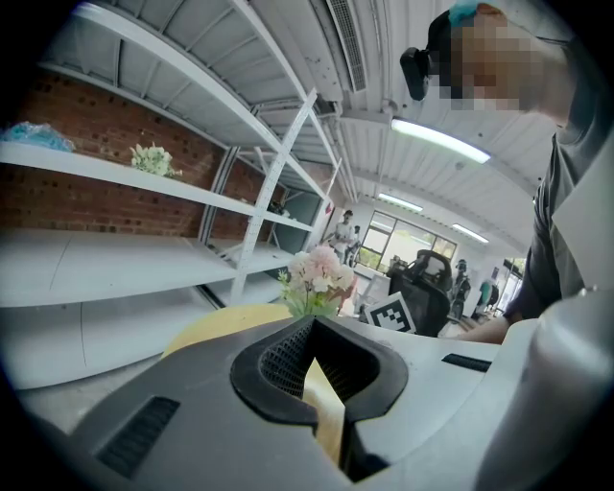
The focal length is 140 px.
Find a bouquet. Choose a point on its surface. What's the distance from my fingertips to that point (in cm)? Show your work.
Where the fingertips would meet: at (320, 311), depth ≈ 11.0 cm
Bouquet: at (317, 278), depth ≈ 25.1 cm
Ahead = object depth − fingertip depth = 25.1 − 11.0 = 14.1 cm
Right of the fingertips ≈ 0.3 cm
Down from the fingertips ≈ 0.6 cm
Straight-line distance = √(ahead² + right² + down²) = √(14.1² + 0.3² + 0.6²) = 14.1 cm
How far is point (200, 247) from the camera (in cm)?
94.5
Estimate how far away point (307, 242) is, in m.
1.855
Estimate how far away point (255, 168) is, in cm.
136.5
